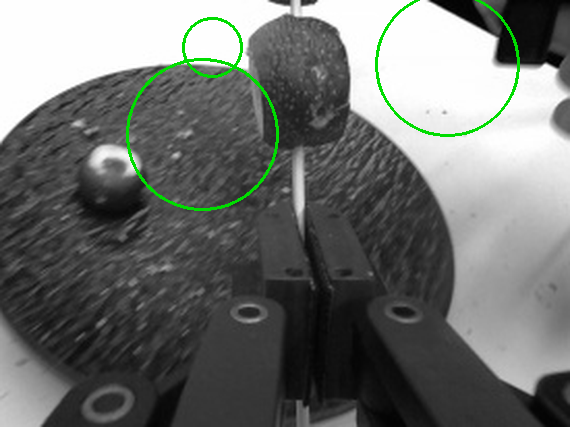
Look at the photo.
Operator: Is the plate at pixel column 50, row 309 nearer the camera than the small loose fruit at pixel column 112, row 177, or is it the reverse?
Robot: The plate.
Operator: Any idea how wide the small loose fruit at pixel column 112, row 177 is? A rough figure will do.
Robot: 3 centimetres.
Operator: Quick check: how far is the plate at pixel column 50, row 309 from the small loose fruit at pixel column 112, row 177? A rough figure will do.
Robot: 6 centimetres.
